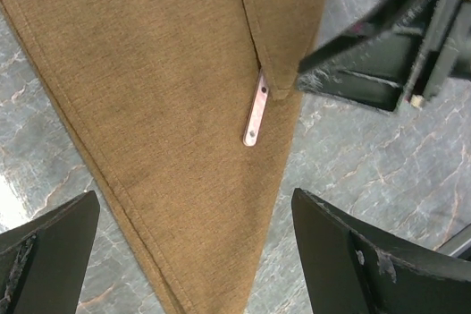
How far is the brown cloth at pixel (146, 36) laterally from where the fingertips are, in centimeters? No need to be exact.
left 4
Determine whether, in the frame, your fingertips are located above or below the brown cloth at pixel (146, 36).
below
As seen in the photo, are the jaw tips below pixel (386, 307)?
no
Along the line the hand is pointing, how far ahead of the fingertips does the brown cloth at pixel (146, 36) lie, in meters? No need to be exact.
0.20
